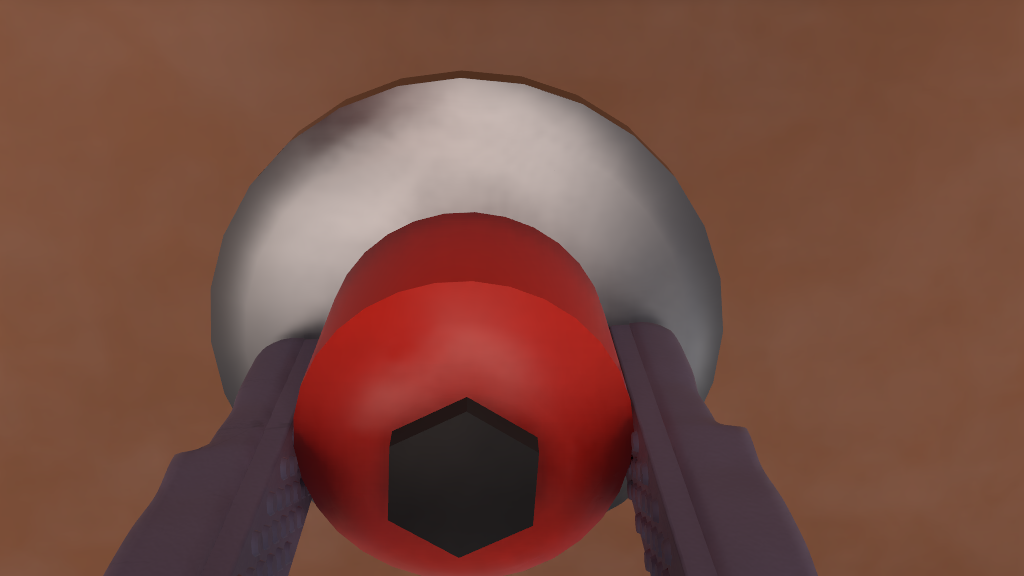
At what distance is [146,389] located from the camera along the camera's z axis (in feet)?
1.232

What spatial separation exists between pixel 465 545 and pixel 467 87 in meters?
0.071

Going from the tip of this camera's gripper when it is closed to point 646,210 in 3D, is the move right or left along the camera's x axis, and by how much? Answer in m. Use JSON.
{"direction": "right", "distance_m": 0.029}

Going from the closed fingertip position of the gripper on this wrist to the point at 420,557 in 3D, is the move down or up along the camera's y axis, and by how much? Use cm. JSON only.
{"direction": "down", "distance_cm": 2.3}

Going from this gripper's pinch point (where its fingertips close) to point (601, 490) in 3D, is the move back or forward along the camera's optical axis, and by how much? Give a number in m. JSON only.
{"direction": "back", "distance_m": 0.032}

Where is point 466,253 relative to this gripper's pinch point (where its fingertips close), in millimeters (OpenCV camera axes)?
(1, -20, -29)

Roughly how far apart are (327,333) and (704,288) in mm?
67

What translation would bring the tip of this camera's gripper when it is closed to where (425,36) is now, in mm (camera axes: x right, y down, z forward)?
(-22, -101, 163)

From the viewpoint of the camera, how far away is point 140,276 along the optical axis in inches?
14.13

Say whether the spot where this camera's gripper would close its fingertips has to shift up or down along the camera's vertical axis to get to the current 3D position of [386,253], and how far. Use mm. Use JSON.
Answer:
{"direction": "up", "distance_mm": 20}

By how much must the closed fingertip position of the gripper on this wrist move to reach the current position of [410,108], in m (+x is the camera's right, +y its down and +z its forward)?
(-0.009, -0.044, -0.014)

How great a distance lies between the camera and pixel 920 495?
1.323 feet

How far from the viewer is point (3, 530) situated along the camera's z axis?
397 mm

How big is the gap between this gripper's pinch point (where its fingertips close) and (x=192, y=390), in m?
0.240

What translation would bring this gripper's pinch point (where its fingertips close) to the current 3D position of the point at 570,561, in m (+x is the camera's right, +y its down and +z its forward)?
(0.032, 0.101, 0.242)

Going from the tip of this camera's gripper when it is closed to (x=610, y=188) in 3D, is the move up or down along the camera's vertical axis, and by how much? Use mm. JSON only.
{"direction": "up", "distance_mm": 31}

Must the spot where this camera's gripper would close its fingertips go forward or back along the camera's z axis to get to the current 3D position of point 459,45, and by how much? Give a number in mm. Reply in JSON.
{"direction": "forward", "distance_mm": 164}

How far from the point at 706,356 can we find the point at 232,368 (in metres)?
0.083

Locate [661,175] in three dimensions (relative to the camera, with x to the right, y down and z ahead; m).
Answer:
(0.025, -0.019, 0.160)

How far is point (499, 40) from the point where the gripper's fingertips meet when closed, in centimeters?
19.2
